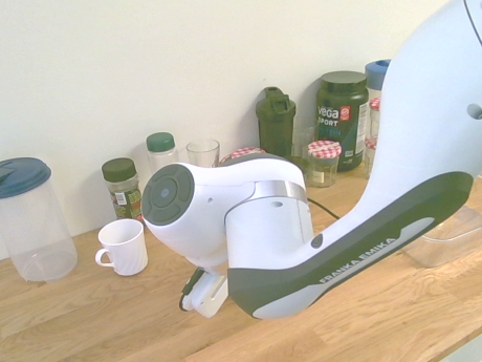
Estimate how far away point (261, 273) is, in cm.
39.5
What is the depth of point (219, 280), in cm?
58.3
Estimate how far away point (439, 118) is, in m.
0.27
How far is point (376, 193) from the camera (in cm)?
31.3
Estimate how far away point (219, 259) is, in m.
0.51
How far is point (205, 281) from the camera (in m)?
0.57
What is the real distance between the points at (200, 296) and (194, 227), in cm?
17.0
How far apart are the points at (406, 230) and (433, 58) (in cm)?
12.2
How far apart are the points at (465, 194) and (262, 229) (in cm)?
18.4
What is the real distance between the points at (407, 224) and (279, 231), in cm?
13.2
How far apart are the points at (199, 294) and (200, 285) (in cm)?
1.2
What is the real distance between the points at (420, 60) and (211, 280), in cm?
37.9
